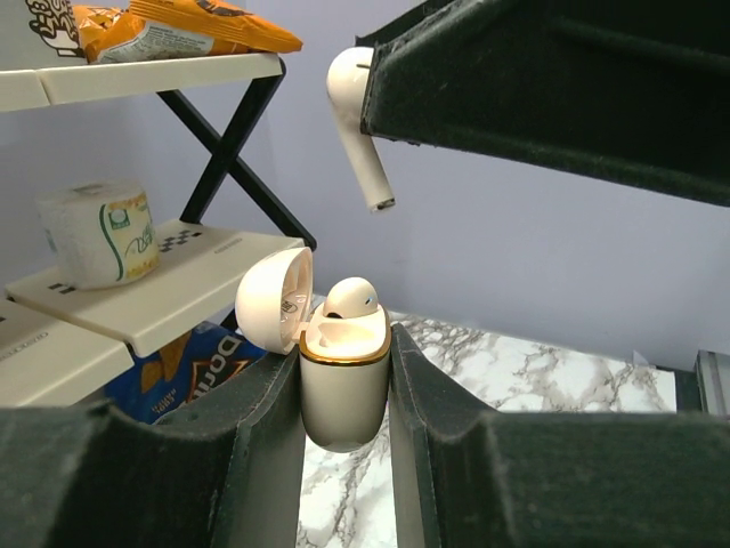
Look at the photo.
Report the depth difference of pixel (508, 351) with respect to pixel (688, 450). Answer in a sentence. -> Relative to the camera, pixel (508, 351) is deeper than pixel (688, 450) by 66.2 centimetres.
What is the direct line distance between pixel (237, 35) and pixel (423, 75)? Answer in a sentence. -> Pixel (237, 35) and pixel (423, 75) are 40.0 centimetres apart.
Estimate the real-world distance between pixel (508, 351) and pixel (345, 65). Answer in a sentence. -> The 3D distance between pixel (508, 351) and pixel (345, 65) comes to 66.7 centimetres.
